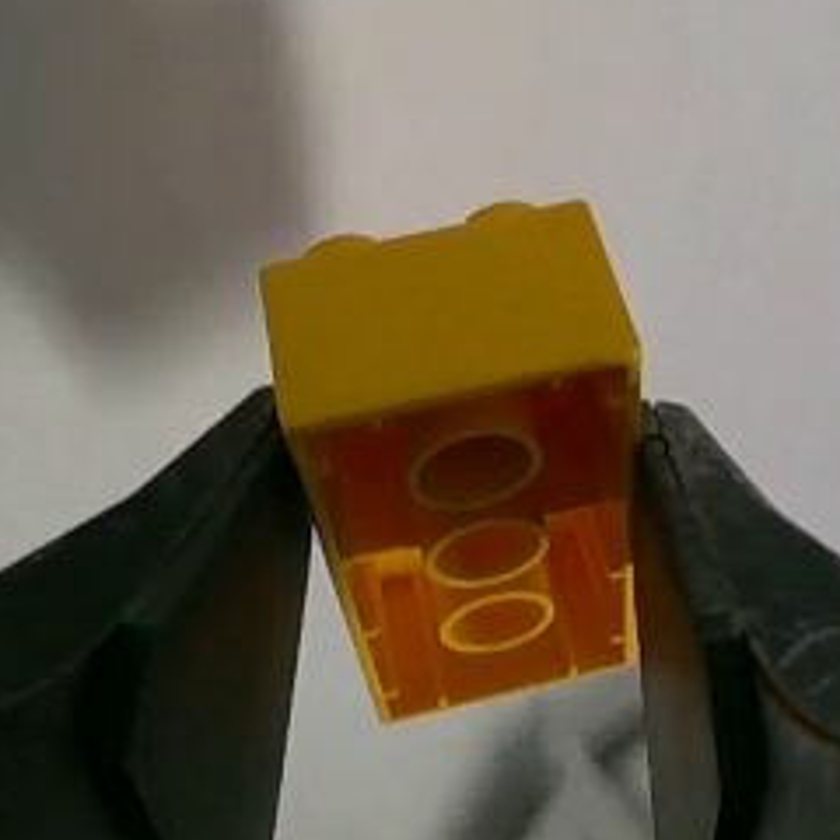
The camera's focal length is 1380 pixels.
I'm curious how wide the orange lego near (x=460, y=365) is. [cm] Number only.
3.2
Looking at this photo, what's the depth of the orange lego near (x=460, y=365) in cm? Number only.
12.2
